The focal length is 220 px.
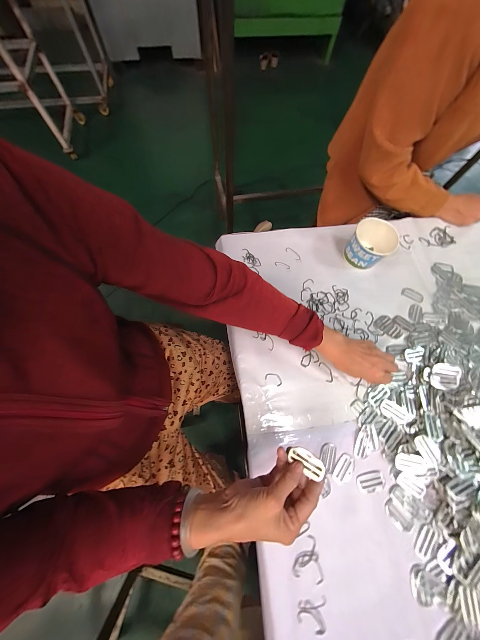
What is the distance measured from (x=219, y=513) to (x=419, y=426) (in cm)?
38.3

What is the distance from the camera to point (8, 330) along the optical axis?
0.15 metres

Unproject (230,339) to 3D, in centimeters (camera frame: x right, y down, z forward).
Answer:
(-2.1, 4.1, 47.9)

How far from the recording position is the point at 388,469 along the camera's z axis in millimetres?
392

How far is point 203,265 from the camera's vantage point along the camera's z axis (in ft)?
0.90

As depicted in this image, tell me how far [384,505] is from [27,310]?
1.816 feet

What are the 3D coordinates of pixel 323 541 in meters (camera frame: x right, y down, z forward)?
(0.133, 0.353, 0.356)

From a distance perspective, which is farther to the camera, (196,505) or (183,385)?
(183,385)

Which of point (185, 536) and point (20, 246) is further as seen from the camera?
point (185, 536)

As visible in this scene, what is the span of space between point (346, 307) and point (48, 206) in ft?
1.67

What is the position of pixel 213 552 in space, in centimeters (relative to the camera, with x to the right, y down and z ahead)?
(-7.2, 64.7, 61.8)

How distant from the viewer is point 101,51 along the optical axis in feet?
5.70

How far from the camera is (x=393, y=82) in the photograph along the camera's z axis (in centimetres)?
42.2

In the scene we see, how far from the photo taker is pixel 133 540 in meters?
0.25

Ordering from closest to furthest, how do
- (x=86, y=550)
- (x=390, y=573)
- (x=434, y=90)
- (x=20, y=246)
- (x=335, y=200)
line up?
(x=20, y=246)
(x=86, y=550)
(x=390, y=573)
(x=434, y=90)
(x=335, y=200)

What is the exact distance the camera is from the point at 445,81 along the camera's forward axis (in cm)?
38.2

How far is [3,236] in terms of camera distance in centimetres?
13.5

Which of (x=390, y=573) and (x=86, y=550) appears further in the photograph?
(x=390, y=573)

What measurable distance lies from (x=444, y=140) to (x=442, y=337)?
40.9 cm

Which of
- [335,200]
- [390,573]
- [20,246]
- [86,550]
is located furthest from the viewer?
[335,200]

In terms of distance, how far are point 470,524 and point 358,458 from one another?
0.573ft

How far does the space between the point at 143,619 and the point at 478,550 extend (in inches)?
48.00

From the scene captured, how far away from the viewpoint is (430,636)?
32.5 cm
